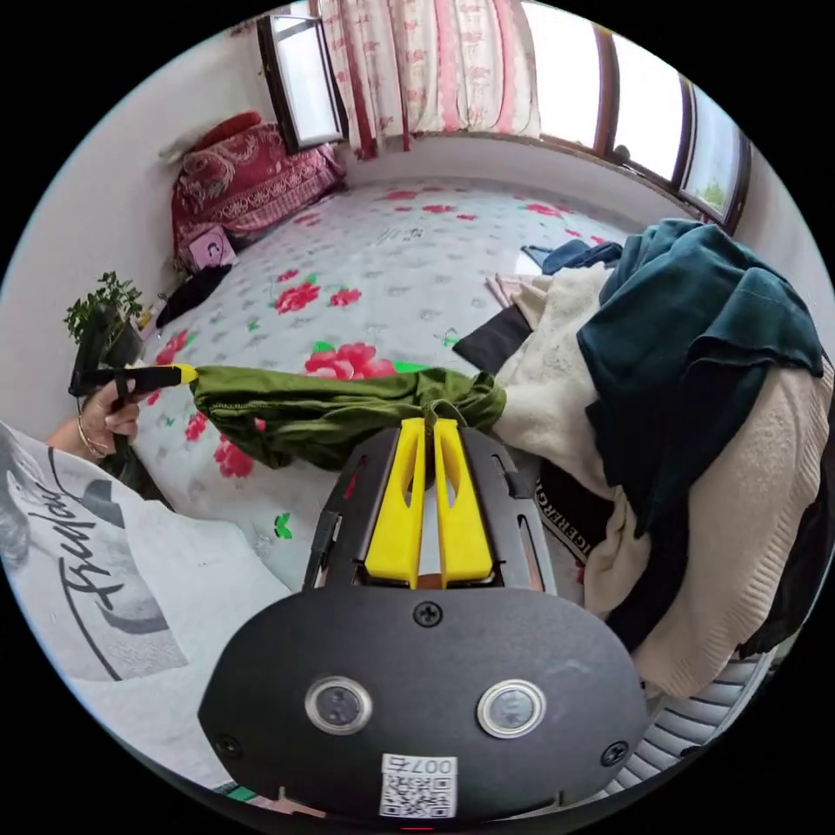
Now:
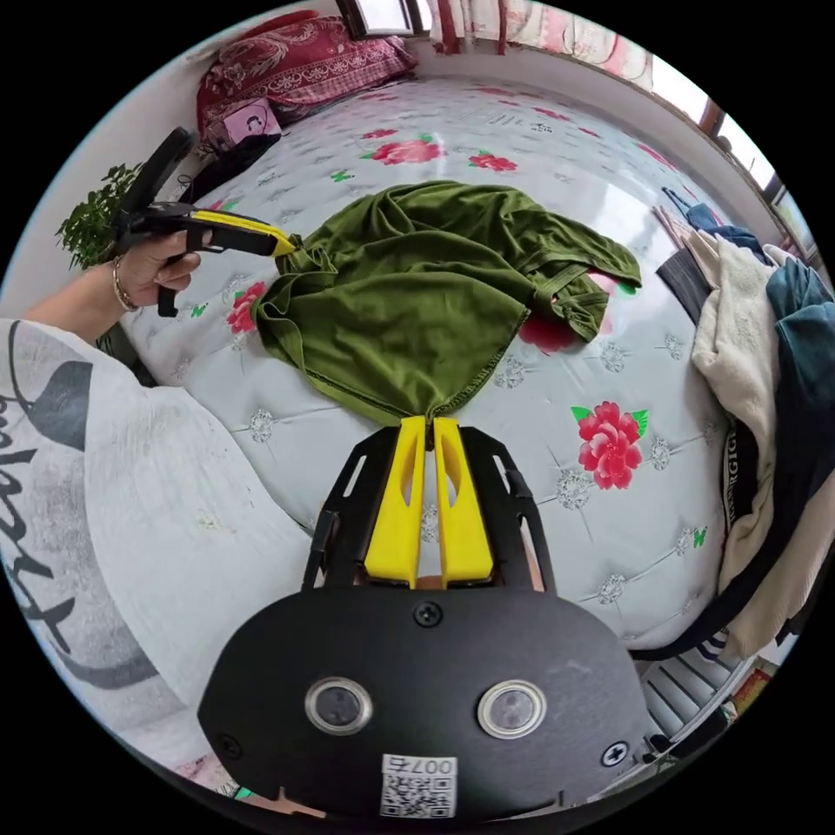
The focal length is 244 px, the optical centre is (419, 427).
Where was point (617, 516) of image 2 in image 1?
hidden
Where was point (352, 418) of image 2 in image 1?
[232, 490]
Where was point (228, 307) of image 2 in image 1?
[185, 424]
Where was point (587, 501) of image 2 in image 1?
hidden
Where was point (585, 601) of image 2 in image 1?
hidden
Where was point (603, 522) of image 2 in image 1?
hidden
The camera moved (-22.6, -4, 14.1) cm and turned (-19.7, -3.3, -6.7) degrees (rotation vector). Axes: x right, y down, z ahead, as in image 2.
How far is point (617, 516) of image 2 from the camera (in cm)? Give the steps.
Match in image 1: hidden, so can't triangulate
Depth ≈ 16.9 cm
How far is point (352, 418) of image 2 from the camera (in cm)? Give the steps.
Match in image 1: (232, 490)
Lens distortion: too large to triangulate
Depth ≈ 20.3 cm
